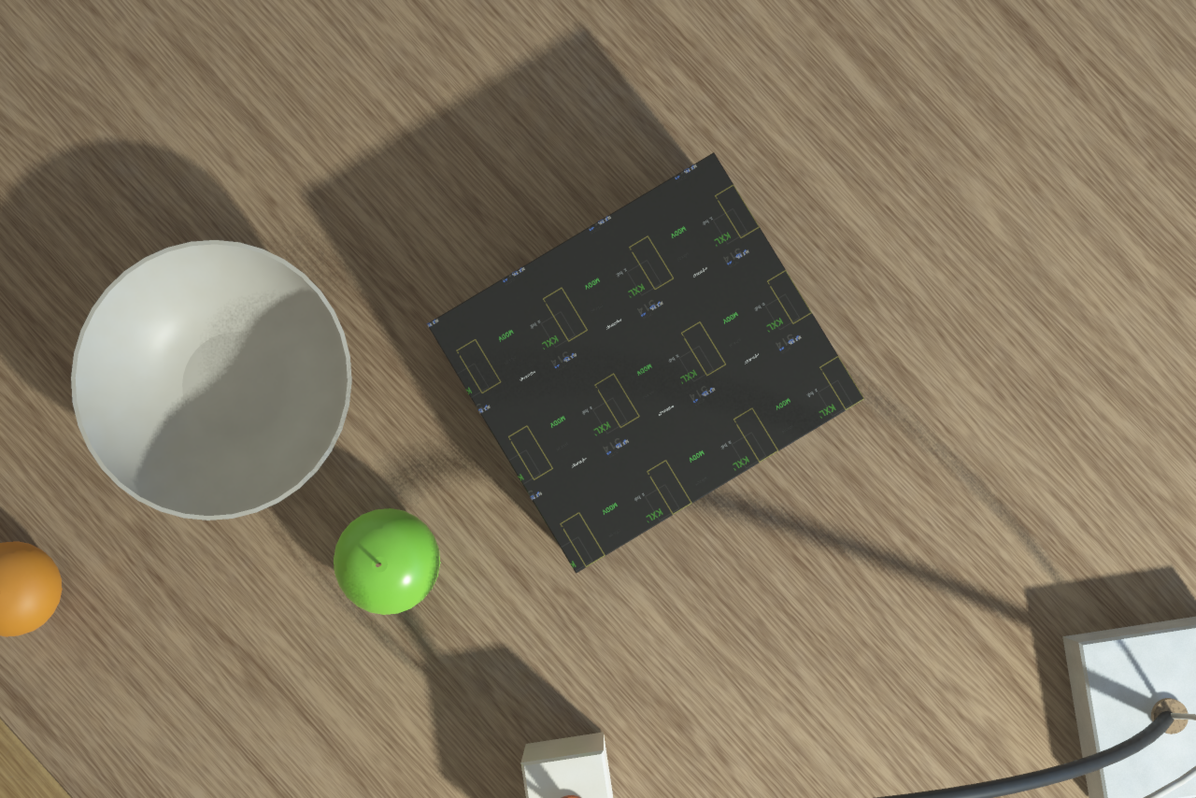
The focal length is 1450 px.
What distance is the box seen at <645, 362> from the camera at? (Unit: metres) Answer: 0.976 metres.
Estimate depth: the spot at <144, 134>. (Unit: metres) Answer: 1.075 metres.
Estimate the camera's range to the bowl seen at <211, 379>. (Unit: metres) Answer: 1.062 metres.
